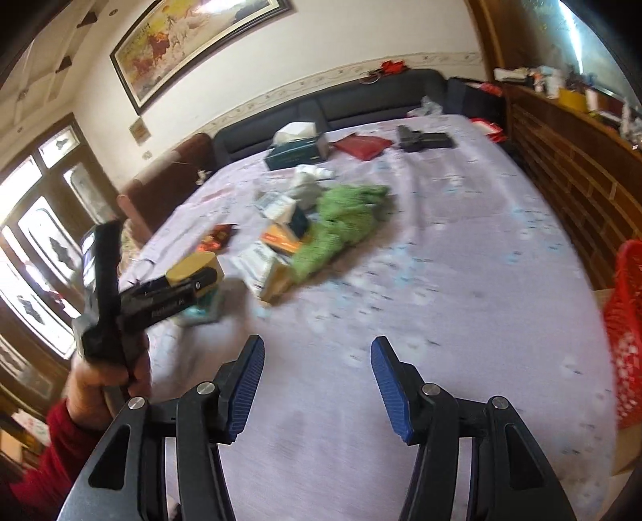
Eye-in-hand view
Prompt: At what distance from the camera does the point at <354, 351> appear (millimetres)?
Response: The point at <354, 351> sits about 199 mm away.

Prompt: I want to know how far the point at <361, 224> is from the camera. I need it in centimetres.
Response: It's 26.1 cm away.

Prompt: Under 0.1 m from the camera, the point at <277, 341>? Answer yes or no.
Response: no

